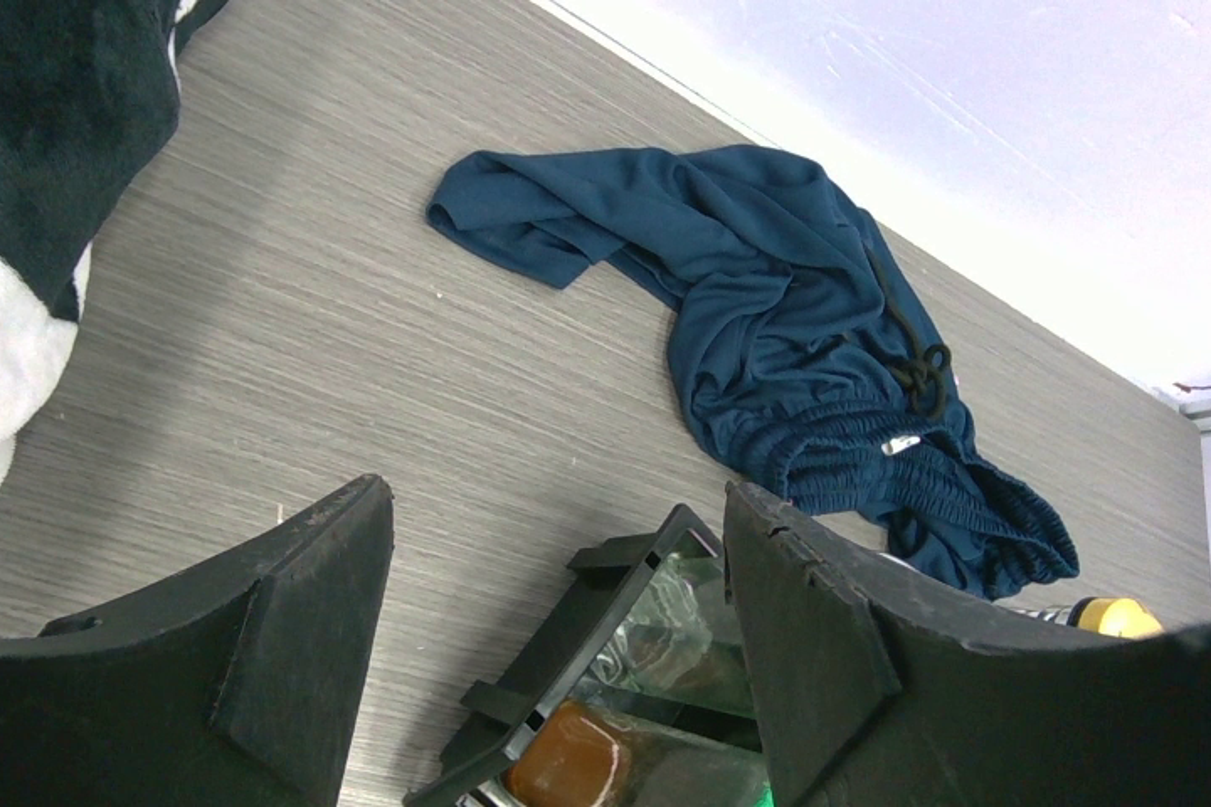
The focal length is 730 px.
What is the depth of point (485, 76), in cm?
45.3
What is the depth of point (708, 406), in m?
0.45
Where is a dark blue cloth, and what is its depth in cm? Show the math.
Position in the image: (729, 226)
Opposite edges: (574, 153), (1076, 567)
Size in the image = √((1076 − 574)² + (567 − 153)²) = 651 px
Actual size ≈ 44.9 cm
Depth = focal length × actual size / size in the image = 730 × 44.9 / 651 = 50.3 cm
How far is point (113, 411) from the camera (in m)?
0.32
